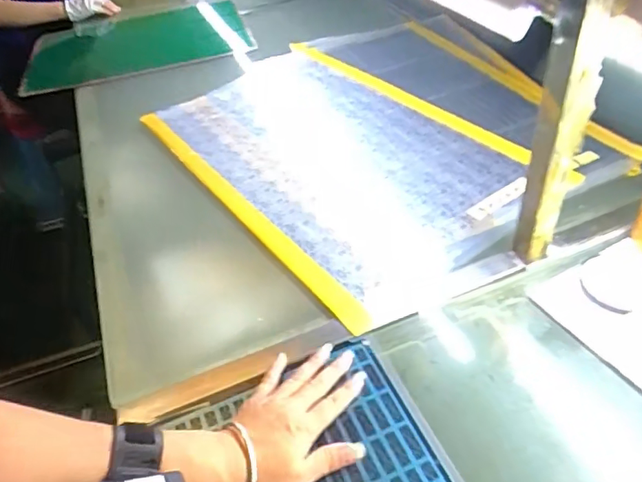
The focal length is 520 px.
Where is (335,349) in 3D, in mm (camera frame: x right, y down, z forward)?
(15, 115, 546)

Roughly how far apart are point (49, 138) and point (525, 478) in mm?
1792

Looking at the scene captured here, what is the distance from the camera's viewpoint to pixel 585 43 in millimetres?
437

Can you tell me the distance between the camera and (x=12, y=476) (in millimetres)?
336

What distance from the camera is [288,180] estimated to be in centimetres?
77.7

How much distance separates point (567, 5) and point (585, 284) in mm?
303

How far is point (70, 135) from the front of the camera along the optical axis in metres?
1.718

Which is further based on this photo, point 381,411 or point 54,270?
point 54,270

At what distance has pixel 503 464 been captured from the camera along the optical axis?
459mm

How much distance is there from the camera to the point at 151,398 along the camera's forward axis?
1.773ft

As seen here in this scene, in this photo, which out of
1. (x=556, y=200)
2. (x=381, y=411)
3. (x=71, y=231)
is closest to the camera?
(x=381, y=411)

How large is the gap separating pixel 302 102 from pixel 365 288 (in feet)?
1.534

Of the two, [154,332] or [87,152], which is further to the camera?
[87,152]

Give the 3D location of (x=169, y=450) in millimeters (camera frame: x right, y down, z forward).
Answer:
(-118, 163, 403)

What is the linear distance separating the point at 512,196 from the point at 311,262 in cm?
29.3

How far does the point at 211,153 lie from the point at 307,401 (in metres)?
0.507

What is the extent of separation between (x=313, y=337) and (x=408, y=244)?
0.179 meters

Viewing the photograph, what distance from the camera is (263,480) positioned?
422 mm

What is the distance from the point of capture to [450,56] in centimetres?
97.3

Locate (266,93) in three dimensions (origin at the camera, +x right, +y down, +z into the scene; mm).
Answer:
(-103, -277, 974)

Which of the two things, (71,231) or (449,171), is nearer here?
(449,171)

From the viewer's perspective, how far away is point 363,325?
0.571 meters

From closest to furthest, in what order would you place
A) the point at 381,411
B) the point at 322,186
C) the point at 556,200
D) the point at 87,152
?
the point at 381,411
the point at 556,200
the point at 322,186
the point at 87,152
